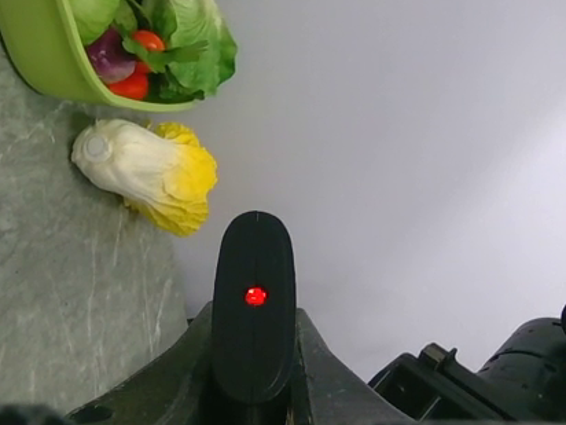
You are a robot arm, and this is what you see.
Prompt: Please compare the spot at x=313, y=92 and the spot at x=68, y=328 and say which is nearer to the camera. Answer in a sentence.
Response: The spot at x=68, y=328 is closer.

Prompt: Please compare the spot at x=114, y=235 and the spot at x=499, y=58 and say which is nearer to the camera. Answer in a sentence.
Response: The spot at x=114, y=235 is closer.

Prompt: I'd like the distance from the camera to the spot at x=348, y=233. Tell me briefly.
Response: Estimated at 0.797 m.

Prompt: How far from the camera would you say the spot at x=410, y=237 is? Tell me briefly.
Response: Looks like 0.788 m.

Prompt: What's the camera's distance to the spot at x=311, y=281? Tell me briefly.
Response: 0.811 m, roughly.

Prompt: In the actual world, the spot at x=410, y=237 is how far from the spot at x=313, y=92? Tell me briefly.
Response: Best guess: 0.251 m.

